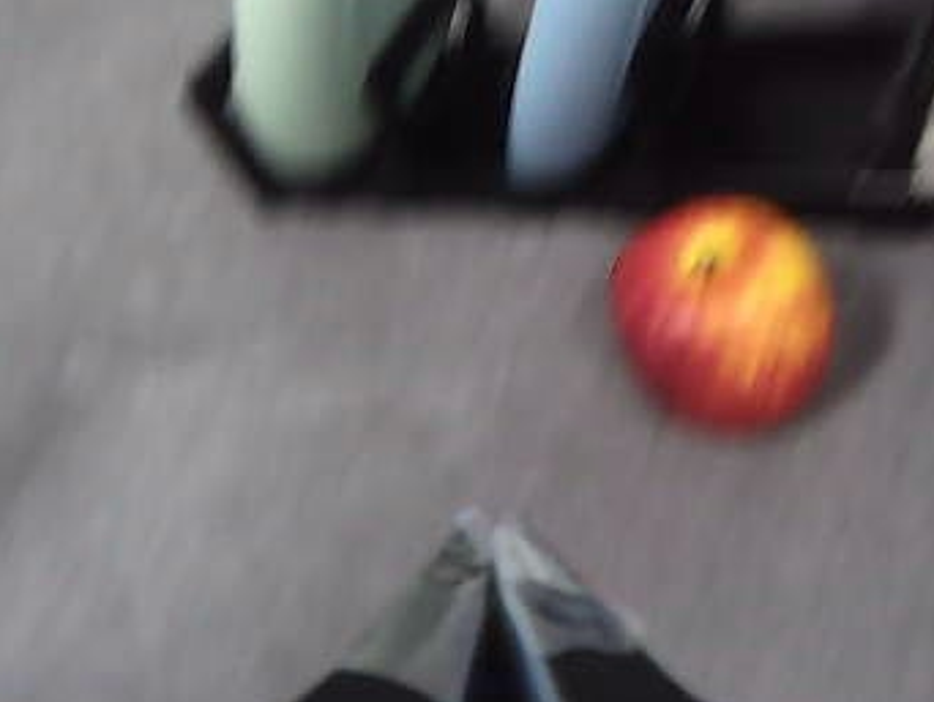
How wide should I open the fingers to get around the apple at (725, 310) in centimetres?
6.6
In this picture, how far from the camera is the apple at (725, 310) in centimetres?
37.7
